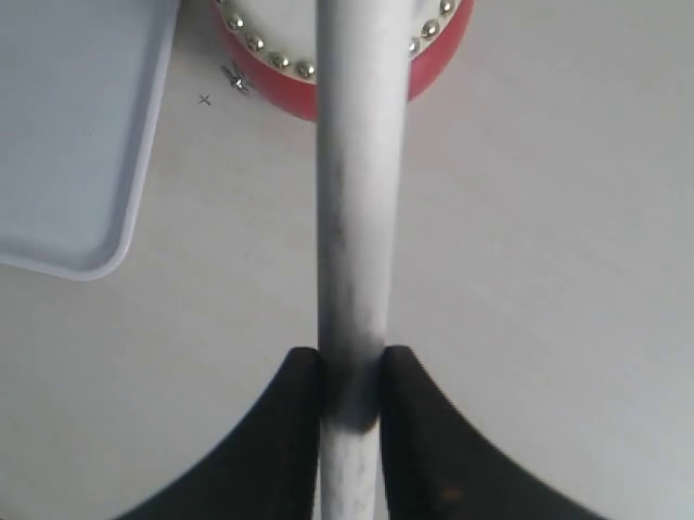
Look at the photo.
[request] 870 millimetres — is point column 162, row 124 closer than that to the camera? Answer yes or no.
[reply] yes
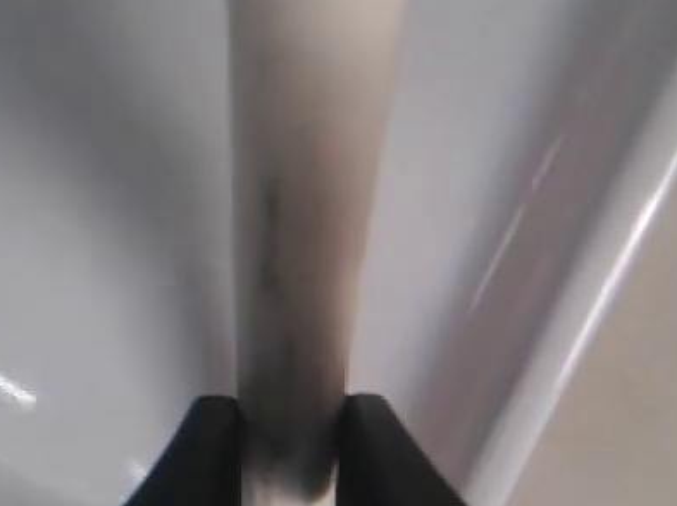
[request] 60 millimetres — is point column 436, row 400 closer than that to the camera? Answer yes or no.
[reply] no
